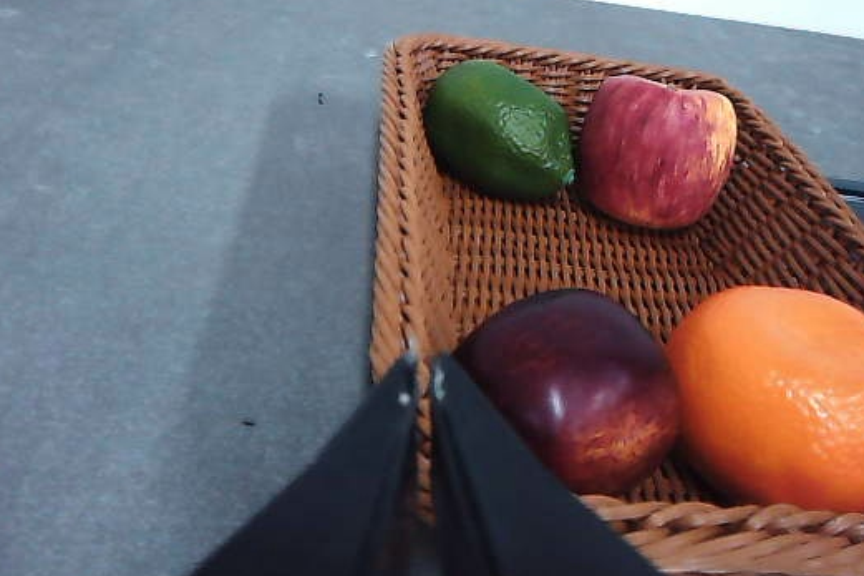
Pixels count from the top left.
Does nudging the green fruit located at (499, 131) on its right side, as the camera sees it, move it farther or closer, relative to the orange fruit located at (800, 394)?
farther

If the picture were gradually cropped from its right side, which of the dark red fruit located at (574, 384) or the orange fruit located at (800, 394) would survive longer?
the dark red fruit

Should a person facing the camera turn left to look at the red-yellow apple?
yes

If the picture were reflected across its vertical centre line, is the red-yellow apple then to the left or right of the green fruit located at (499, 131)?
left

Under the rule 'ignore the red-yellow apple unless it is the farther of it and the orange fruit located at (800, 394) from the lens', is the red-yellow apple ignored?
no

